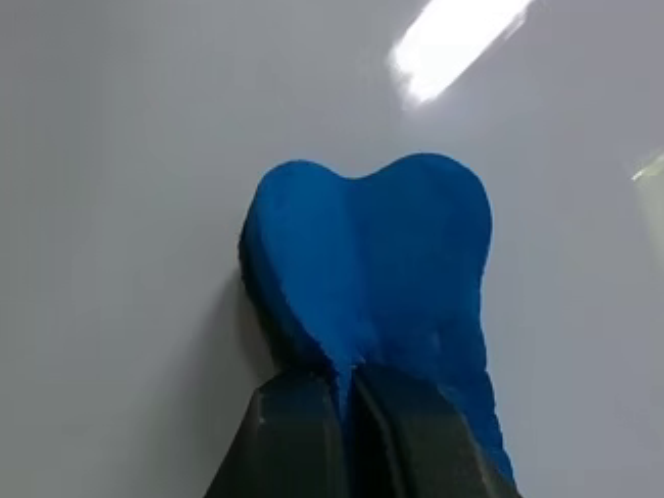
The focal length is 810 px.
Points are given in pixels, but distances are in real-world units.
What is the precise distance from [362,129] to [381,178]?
0.025 metres

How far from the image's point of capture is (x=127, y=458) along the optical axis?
0.365 feet

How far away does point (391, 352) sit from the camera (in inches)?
4.23

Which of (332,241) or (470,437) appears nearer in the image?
(470,437)

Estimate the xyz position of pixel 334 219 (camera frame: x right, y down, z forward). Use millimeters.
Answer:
(0, -4, 115)

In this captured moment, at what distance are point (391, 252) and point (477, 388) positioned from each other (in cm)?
2.2

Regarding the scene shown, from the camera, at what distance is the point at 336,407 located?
0.310ft

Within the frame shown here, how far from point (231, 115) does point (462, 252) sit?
0.049m

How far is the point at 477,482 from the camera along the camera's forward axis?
0.069 meters

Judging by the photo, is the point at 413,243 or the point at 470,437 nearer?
the point at 470,437

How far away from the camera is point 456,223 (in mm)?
114

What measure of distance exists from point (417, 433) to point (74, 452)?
2.35 inches

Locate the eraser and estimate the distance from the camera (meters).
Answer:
(368, 254), 0.114 meters

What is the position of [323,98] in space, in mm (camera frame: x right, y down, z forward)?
(-2, -26, 142)

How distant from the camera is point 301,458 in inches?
2.75

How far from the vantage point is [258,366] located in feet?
0.396

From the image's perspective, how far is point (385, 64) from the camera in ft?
0.487
